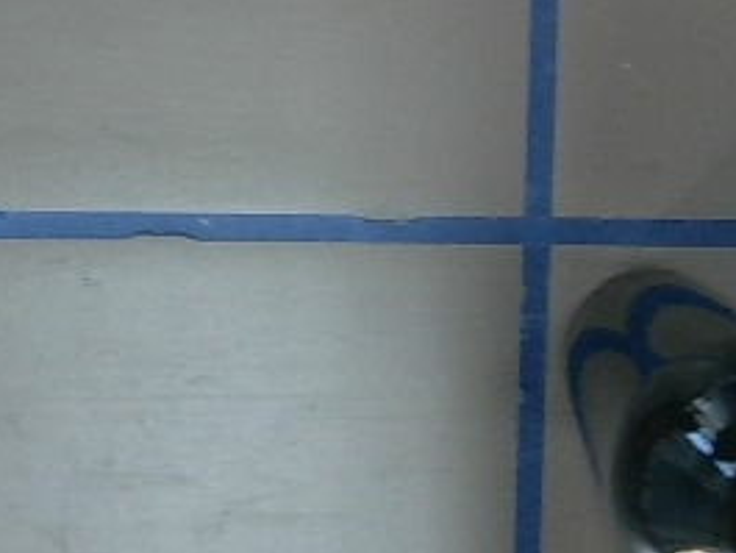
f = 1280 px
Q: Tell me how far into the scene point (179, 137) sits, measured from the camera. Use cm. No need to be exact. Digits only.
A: 45
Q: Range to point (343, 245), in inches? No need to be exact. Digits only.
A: 18
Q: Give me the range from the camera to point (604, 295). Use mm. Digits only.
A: 451
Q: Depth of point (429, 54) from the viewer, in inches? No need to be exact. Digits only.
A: 18
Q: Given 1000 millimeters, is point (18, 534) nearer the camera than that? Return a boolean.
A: true
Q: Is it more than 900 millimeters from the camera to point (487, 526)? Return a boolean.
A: false
